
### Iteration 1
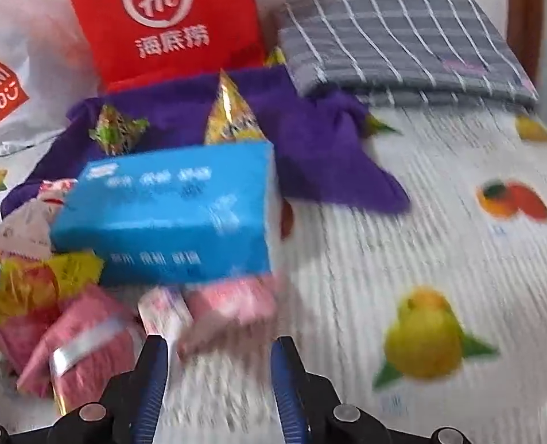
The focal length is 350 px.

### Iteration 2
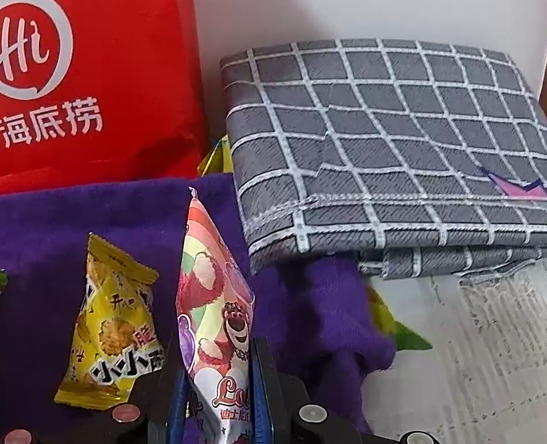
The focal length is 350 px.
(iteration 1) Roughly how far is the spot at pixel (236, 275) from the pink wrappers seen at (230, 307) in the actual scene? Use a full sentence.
Taking depth into account, the spot at pixel (236, 275) and the pink wrappers seen at (230, 307) are 4.1 cm apart.
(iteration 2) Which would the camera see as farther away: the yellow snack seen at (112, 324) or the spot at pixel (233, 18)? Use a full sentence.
Of the two, the yellow snack seen at (112, 324) and the spot at pixel (233, 18), the farther is the spot at pixel (233, 18).
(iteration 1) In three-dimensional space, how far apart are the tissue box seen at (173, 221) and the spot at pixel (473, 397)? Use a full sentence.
Going straight from the tissue box seen at (173, 221) to the spot at pixel (473, 397) covers 20.6 cm.
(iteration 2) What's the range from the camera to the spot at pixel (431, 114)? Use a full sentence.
The camera sees the spot at pixel (431, 114) at a depth of 28.9 cm.
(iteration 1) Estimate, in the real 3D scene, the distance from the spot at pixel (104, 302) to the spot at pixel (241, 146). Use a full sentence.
A string stretched from the spot at pixel (104, 302) to the spot at pixel (241, 146) would measure 14.1 cm.
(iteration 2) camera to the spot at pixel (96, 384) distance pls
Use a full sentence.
The estimated depth of the spot at pixel (96, 384) from the camera is 14.0 cm.
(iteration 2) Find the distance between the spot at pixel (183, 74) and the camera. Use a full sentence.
The spot at pixel (183, 74) lies at roughly 21.9 cm from the camera.
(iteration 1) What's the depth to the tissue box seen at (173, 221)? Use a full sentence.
In camera coordinates, the tissue box seen at (173, 221) has a depth of 20.3 cm.
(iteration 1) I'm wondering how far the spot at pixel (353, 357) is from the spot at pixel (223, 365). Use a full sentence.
The spot at pixel (353, 357) lies at a distance from the spot at pixel (223, 365) of about 7.6 cm.
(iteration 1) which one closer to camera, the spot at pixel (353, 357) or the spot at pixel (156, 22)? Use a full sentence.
Comparing the spot at pixel (353, 357) and the spot at pixel (156, 22), the smaller distance from the camera belongs to the spot at pixel (353, 357).
